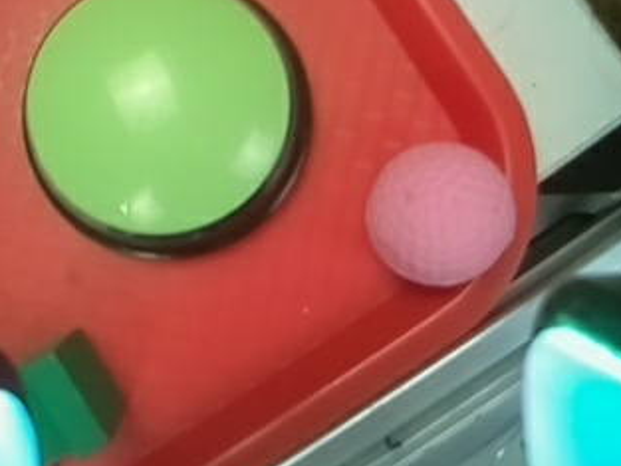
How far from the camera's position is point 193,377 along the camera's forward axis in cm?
20.1

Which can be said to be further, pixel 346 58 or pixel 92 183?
pixel 346 58

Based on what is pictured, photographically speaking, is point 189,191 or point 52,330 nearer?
point 189,191

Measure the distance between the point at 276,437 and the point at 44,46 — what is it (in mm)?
126

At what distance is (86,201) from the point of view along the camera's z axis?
0.17 meters

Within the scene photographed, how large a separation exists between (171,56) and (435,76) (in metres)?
0.08

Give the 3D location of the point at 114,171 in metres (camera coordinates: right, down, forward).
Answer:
(-0.052, -0.016, 0.172)

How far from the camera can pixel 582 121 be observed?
211 millimetres

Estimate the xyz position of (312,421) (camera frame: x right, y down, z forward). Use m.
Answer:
(0.001, 0.053, 0.190)

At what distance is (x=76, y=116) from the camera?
0.17 m

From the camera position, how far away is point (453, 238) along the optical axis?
172 mm

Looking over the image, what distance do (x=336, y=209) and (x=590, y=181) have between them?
0.268 ft

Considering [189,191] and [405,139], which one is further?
[405,139]

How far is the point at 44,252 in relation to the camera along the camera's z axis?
0.647ft

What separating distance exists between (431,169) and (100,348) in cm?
11.1

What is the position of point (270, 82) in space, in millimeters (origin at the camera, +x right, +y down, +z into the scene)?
(-10, -40, 171)

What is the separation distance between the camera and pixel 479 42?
190 millimetres

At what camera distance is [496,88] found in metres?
0.19

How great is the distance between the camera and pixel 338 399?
0.19m

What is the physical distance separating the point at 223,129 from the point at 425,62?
2.75 inches

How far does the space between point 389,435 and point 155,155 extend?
10.2 cm
